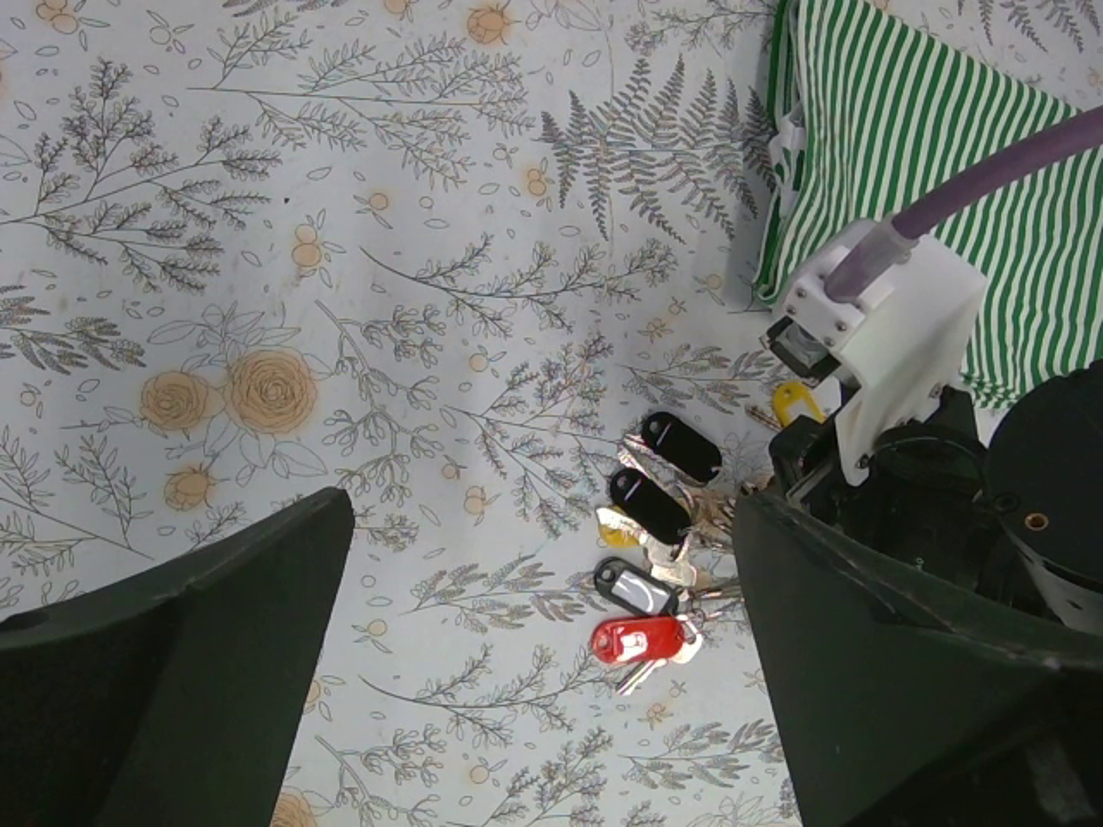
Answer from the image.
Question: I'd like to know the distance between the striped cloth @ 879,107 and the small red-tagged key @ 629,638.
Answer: Taking depth into account, the striped cloth @ 879,107 and the small red-tagged key @ 629,638 are 0.326 m apart.

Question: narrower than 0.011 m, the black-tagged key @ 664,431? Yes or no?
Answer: No.

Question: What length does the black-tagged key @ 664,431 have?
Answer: A ruler laid along the black-tagged key @ 664,431 would read about 0.049 m.

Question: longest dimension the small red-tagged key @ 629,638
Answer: Physically, the small red-tagged key @ 629,638 is about 0.049 m in length.

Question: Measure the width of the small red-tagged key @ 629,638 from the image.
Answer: The estimated width of the small red-tagged key @ 629,638 is 0.022 m.

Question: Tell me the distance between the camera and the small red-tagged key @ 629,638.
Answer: The distance between the lens and the small red-tagged key @ 629,638 is 0.342 m.

